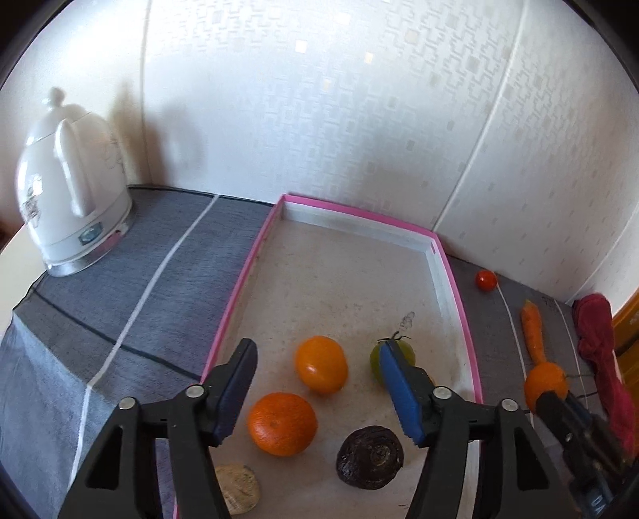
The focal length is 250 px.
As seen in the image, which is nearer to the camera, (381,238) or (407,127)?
(407,127)

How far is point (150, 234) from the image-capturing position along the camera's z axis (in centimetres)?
22.1

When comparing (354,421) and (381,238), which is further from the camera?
(381,238)

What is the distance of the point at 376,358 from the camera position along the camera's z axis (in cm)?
15.9

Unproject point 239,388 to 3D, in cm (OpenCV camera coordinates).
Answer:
(-3.0, 4.2, 8.4)

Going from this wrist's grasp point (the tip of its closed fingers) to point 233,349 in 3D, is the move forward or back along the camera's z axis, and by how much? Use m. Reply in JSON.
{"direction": "forward", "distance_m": 0.031}

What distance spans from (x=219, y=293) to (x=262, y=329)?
0.048 meters

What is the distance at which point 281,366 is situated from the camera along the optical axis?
0.162 meters

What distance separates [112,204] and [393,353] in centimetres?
28.9

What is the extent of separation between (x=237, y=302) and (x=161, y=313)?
68 mm

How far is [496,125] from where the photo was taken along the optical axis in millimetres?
163

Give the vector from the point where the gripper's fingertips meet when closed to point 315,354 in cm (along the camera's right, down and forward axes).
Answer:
(-0.1, 1.1, 1.3)

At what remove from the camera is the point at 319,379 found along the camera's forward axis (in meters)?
0.136

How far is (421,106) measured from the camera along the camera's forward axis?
0.174 metres

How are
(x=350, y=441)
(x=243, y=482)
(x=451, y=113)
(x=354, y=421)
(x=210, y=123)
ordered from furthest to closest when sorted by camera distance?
1. (x=210, y=123)
2. (x=451, y=113)
3. (x=354, y=421)
4. (x=350, y=441)
5. (x=243, y=482)

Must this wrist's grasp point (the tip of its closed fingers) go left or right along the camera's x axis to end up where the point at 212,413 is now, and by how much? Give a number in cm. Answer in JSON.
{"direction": "left", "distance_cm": 3.3}

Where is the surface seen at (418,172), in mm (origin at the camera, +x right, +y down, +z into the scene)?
(106, -112, 226)

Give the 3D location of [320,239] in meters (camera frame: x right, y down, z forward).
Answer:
(0.003, -0.041, 0.258)

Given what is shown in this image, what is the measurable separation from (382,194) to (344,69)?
141mm

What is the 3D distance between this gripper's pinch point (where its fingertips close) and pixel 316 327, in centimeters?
5.8

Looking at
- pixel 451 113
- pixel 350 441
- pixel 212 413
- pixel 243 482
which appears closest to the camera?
pixel 212 413

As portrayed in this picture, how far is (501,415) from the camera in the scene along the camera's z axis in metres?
0.055

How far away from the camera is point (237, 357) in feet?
0.307

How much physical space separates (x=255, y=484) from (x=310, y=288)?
6.28 inches

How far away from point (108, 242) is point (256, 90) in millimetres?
222

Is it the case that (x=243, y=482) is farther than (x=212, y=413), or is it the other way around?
(x=243, y=482)

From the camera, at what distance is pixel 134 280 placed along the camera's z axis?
0.180 m
